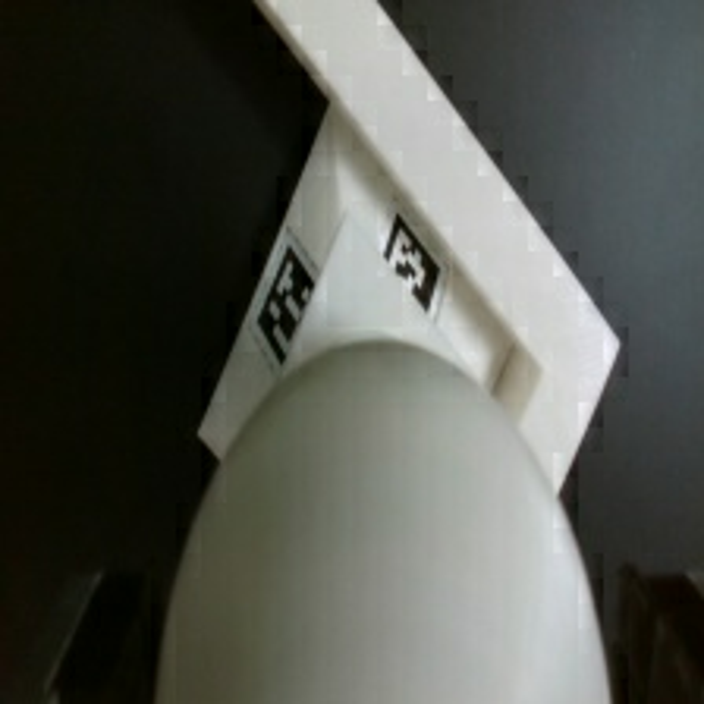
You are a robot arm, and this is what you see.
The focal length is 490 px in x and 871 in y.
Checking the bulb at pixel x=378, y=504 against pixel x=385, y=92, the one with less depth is the bulb at pixel x=378, y=504.
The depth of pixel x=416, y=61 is 0.158 m.
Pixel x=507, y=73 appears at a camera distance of 0.190 m.
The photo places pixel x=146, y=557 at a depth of 0.199 m.
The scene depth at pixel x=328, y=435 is 0.066 m.
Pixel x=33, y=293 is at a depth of 0.188 m.
